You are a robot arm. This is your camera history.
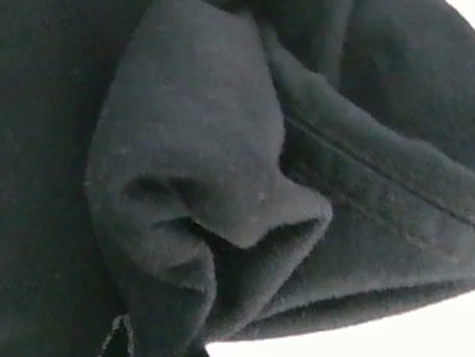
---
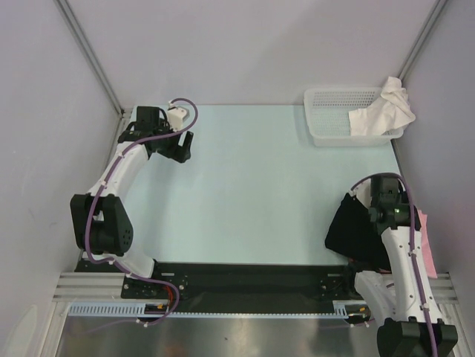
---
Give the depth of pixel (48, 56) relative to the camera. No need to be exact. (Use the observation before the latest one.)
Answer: 14 centimeters.
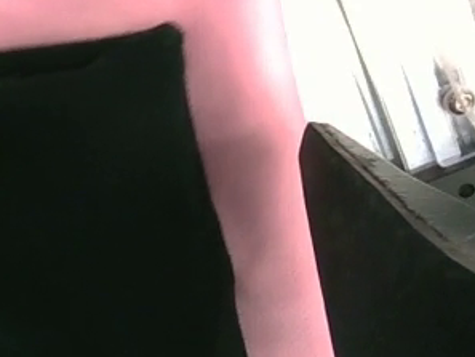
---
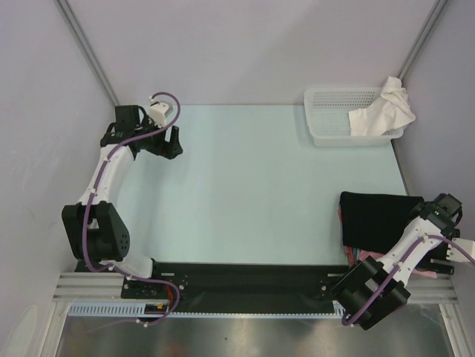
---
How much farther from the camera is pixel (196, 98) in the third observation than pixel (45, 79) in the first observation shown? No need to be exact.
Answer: 3 centimeters.
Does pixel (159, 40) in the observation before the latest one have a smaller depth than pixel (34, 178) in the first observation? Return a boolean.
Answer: False
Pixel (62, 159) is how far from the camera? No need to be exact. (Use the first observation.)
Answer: 15 centimeters.
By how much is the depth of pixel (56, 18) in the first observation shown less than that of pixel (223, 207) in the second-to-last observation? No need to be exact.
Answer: 5 centimeters.
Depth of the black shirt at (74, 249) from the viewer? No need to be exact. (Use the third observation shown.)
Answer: 19 centimeters.
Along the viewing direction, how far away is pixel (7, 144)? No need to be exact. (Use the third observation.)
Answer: 17 centimeters.
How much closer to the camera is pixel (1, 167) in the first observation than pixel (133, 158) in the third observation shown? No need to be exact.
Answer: 4 centimeters.
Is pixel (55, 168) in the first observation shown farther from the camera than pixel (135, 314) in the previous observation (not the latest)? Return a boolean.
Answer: False
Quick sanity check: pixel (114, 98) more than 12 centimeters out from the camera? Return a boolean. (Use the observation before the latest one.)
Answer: True
